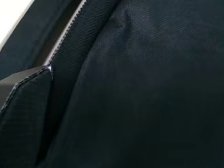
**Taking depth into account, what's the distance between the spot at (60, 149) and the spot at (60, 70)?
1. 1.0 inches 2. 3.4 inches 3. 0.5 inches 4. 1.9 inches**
1

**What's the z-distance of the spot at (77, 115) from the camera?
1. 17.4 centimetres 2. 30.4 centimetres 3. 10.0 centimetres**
3

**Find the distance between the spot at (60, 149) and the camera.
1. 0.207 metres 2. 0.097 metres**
2

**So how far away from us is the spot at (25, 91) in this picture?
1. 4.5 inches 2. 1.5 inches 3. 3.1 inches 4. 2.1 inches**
3

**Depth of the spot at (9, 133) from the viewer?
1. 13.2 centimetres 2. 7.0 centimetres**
2

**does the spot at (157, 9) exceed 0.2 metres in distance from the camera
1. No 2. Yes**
1

